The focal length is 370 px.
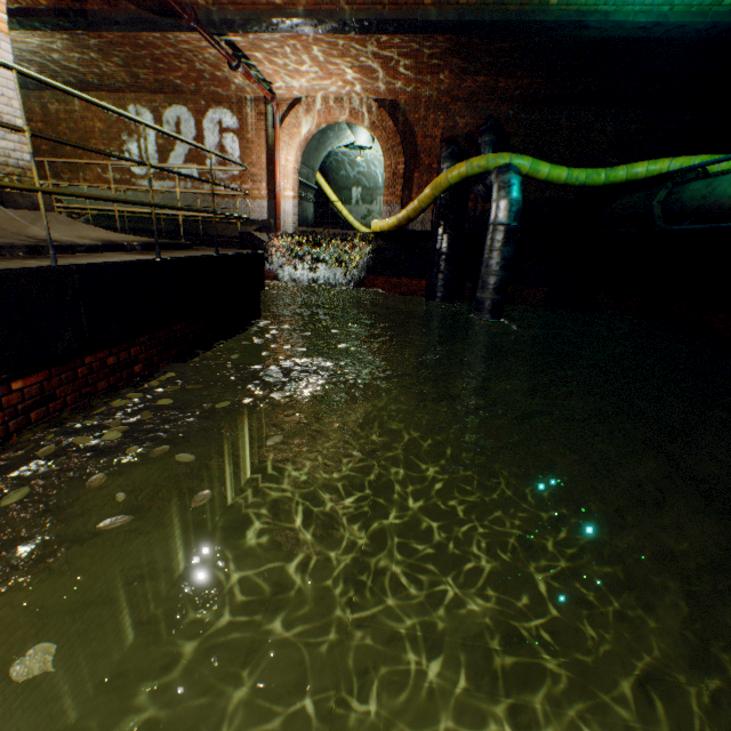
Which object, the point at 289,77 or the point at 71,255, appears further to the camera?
the point at 289,77

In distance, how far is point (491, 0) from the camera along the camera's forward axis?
6.52 meters

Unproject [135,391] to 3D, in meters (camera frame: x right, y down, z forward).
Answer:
(-2.46, 0.27, 3.91)

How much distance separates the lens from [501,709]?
4738mm

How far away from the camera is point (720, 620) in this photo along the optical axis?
580cm

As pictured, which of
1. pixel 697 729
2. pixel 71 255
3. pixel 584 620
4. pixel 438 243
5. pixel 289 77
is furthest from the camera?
pixel 289 77

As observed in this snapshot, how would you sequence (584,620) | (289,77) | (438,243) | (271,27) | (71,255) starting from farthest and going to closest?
(289,77) → (438,243) → (271,27) → (584,620) → (71,255)

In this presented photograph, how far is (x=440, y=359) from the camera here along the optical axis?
10883 mm

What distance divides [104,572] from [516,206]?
8.68 meters

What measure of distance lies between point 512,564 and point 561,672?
1.95m

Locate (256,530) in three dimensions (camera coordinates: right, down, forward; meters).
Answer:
(-1.92, 2.91, 6.45)

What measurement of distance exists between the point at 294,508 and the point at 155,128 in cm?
635

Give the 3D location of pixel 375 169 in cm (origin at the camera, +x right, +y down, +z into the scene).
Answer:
(53, -1076, 2008)

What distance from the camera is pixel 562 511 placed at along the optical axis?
8.39 m

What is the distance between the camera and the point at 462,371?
1174 cm

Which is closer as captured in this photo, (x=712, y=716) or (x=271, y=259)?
(x=712, y=716)

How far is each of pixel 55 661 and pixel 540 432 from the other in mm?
11107

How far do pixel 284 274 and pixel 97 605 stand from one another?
9426 mm

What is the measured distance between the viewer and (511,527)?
26.1ft

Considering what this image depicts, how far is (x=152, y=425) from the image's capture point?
424 cm

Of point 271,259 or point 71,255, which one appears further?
point 271,259

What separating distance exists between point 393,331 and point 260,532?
7102 millimetres

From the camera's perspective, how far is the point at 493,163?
28.7ft
